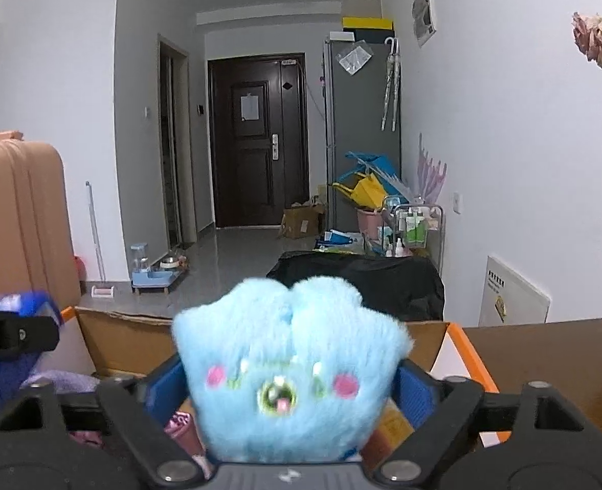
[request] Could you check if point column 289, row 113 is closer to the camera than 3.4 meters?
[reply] nope
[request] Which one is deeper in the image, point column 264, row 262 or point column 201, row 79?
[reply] Point column 201, row 79 is further away.
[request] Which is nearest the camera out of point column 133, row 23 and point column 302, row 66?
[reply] Point column 133, row 23 is the nearer one.
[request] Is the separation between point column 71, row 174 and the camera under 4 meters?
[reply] yep
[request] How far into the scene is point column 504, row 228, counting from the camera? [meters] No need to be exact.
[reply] Around 1.1 meters.
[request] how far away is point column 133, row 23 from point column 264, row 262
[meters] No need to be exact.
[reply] It's about 2.3 meters.
